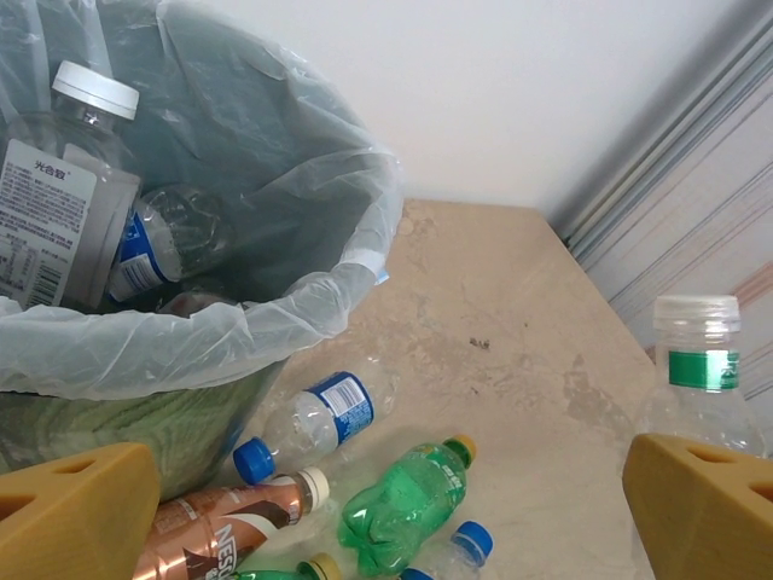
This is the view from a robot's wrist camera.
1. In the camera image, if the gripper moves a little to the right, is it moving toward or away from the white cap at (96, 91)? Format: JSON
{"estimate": "away from"}
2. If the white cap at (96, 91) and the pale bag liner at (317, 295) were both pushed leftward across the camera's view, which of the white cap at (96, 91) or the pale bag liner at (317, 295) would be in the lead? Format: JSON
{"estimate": "the white cap"}
